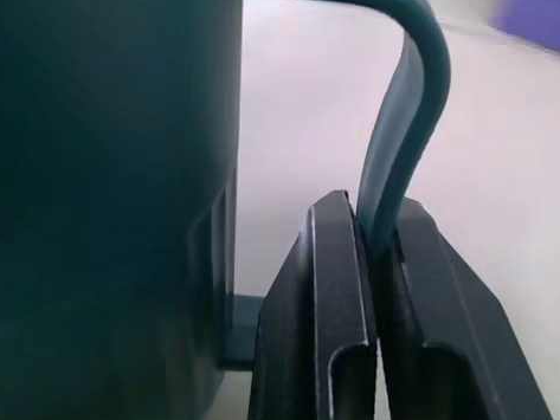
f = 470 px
The distance between the camera and the surface at (x=176, y=324) comes out to 7.4 centimeters.
From the lens, the surface at (x=471, y=289) is about 6.3 centimeters away.
Straight-line distance, the surface at (x=471, y=289) to the surface at (x=307, y=296): 2.3 centimeters.
The distance from the camera to the surface at (x=464, y=292) is 6.3 centimeters.
From the viewpoint of this photo, the surface at (x=375, y=167) is 7.0 centimeters away.
Measured from the camera, the surface at (x=307, y=296) is 6.6 centimeters away.
From the surface at (x=464, y=292) to the surface at (x=176, y=324) it is 4.3 centimeters.
Measured in 3D, the distance from the surface at (x=176, y=381) to the surface at (x=470, y=298) is 4.9 centimeters.
